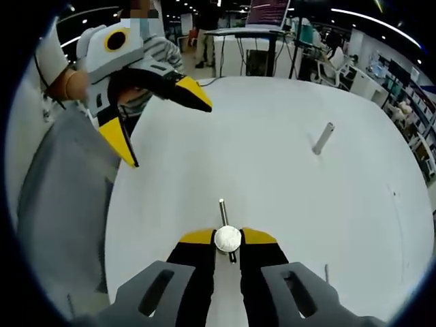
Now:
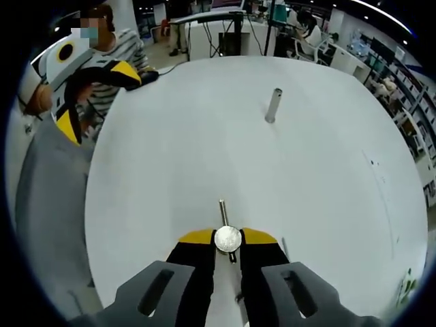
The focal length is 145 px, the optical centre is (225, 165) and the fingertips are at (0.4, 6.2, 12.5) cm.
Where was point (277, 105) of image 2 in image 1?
[327, 138]
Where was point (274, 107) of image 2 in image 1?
[324, 141]
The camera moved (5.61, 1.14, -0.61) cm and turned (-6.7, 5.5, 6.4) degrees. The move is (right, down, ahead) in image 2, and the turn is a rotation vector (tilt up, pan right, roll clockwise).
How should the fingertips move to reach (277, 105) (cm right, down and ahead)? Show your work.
In image 1: (327, 138)
Lens distortion: too large to triangulate
Depth by eye ≈ 19.9 cm
Right of the camera ≈ 8.0 cm
Down from the camera ≈ -9.4 cm
Offset = (right, down, depth) - fingertips = (8.0, -9.4, 19.9) - (0.4, 6.2, 12.5) = (7.6, -15.6, 7.4) cm
Would the fingertips close on that exact spot? no
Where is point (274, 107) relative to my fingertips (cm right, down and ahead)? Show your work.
In image 1: (324, 141)
Lens distortion: too large to triangulate
Depth by eye ≈ 20.5 cm
Right of the camera ≈ 7.8 cm
Down from the camera ≈ -9.1 cm
Offset = (right, down, depth) - fingertips = (7.8, -9.1, 20.5) - (0.4, 6.2, 12.5) = (7.4, -15.3, 8.0) cm
Would the fingertips close on that exact spot? no
